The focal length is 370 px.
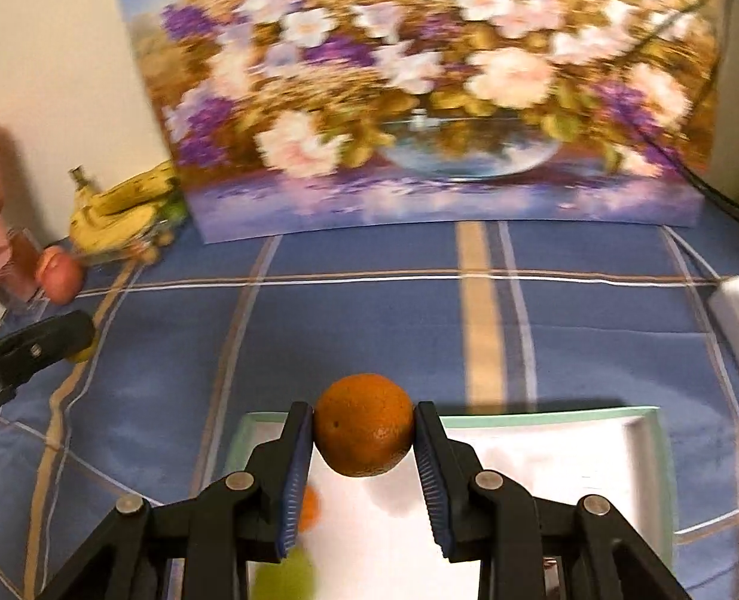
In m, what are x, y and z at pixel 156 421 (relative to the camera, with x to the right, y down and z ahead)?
(-0.190, 0.107, 0.276)

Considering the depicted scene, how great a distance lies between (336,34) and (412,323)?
254mm

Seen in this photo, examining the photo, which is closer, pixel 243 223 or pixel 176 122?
pixel 176 122

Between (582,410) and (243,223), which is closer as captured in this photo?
(582,410)

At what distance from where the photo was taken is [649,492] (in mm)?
169

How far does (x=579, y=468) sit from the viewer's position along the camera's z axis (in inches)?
7.82

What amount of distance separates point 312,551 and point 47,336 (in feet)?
0.656

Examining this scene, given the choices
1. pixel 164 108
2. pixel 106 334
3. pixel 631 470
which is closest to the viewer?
pixel 631 470

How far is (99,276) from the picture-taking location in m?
0.436

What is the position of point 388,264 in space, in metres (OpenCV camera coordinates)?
(0.017, -0.033, 0.335)

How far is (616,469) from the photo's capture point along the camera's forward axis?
19.0 centimetres

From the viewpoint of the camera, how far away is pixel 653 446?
0.179m

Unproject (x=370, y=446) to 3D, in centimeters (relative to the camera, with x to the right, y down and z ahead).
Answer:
(0.1, 4.5, 10.6)

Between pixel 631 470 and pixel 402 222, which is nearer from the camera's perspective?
pixel 631 470

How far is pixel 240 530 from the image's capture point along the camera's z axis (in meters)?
0.061

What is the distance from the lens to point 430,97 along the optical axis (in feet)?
0.917

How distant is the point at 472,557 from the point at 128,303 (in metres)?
0.449

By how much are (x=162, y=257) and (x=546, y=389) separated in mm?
453

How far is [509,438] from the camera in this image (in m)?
0.221

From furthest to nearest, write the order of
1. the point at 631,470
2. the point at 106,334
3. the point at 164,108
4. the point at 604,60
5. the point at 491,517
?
the point at 106,334 → the point at 164,108 → the point at 604,60 → the point at 631,470 → the point at 491,517

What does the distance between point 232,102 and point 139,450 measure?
1.095 ft

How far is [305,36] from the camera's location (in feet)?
0.828

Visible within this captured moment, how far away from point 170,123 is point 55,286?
30.5cm
